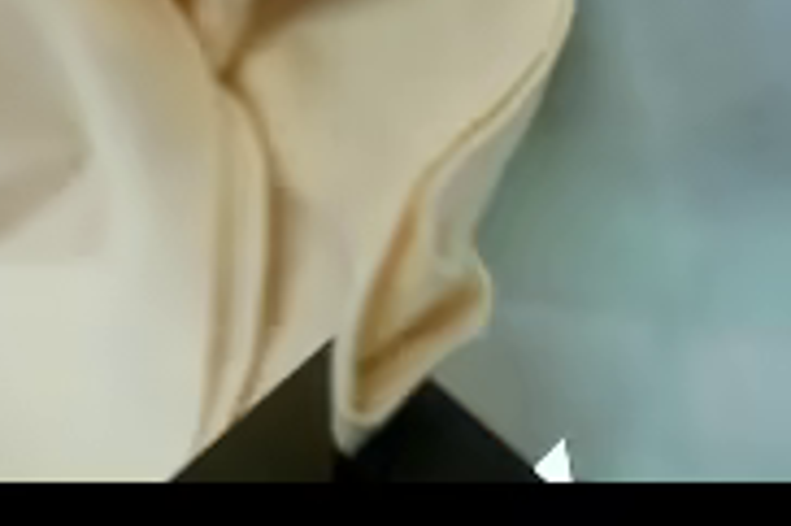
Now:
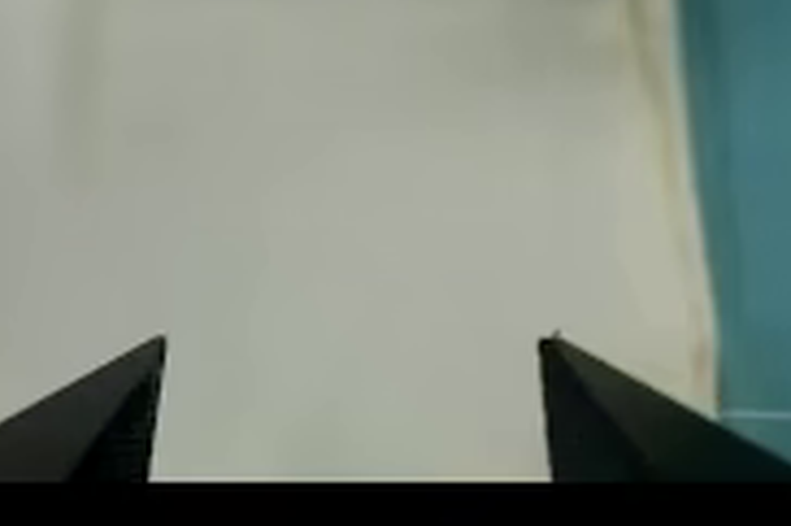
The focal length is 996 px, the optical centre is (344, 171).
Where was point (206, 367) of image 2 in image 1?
out of view
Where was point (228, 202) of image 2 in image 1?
out of view
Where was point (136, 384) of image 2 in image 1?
on the gripper
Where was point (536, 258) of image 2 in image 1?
out of view
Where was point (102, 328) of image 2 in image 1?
out of view
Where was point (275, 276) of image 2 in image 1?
out of view
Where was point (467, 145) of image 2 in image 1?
out of view
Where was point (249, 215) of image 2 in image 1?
out of view
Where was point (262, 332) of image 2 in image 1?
out of view
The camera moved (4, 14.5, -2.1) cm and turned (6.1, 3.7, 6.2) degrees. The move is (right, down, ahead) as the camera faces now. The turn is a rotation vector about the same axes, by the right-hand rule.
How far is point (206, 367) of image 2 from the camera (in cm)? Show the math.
Match in image 1: out of view, so can't triangulate
Depth by eye ~ 31.4 cm
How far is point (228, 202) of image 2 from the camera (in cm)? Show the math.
Match in image 1: out of view, so can't triangulate
Depth by eye ~ 28.4 cm
